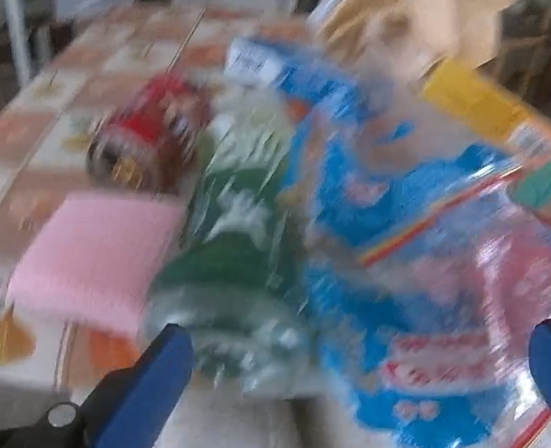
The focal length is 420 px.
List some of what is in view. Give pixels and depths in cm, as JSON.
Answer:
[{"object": "worktop", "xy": [37, 117], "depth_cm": 42.1}]

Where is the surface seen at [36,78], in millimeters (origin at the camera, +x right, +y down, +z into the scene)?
(-347, -195, 501)

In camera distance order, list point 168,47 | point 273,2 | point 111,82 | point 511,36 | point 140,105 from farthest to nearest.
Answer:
point 273,2, point 511,36, point 168,47, point 111,82, point 140,105

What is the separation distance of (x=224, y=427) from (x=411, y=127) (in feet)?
0.718

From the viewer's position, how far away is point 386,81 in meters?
0.280

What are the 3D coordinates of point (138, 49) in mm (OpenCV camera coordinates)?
(-217, -256, 577)

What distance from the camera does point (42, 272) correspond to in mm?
219

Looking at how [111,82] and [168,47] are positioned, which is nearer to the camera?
[111,82]

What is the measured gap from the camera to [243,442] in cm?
20.6

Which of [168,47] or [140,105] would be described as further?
[168,47]

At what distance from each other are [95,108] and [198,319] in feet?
1.221

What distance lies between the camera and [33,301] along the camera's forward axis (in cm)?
22.4

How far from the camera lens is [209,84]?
1.616 feet

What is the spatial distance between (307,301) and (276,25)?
0.615 meters

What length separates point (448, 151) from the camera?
0.251m

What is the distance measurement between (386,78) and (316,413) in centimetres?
22.9

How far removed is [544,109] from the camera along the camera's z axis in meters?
1.597

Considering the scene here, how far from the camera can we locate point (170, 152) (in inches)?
10.65
